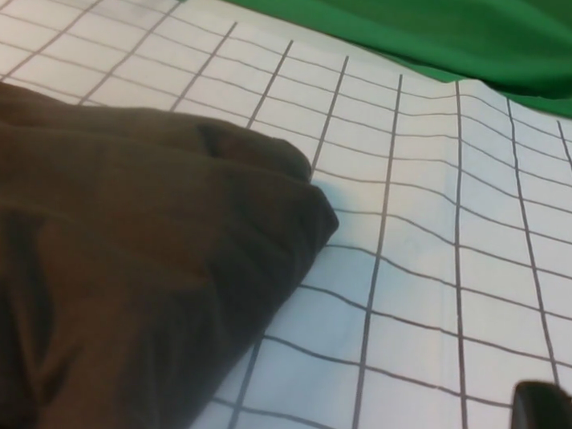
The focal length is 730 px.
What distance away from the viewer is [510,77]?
63.6 centimetres

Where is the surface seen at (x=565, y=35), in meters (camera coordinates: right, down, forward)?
(0.241, -0.155, 0.615)

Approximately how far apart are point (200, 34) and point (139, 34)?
0.158 ft

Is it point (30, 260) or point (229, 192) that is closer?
point (30, 260)

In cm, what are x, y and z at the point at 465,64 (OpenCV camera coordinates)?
(15.9, -13.3, 63.9)

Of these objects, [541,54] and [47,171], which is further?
[541,54]

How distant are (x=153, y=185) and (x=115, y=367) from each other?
10.2cm

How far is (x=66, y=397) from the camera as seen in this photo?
0.239m

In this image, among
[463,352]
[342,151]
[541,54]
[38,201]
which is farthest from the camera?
[541,54]

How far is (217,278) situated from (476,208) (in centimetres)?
22.6

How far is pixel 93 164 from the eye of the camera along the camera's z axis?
32.9cm

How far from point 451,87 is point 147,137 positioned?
318 millimetres

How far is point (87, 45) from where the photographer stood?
1.763ft

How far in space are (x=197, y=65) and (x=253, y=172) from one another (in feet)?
0.739

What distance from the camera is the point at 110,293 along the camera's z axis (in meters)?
0.262

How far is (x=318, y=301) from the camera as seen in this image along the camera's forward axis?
35.3 centimetres

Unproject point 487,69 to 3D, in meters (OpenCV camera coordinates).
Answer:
(0.178, -0.129, 0.636)

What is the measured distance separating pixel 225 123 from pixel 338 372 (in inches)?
6.14

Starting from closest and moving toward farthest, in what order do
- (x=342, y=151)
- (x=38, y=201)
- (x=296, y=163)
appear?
(x=38, y=201)
(x=296, y=163)
(x=342, y=151)

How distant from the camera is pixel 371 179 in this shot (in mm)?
460

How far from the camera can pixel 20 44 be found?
1.697ft

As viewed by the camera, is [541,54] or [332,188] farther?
[541,54]

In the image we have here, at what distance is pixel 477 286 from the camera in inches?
15.31
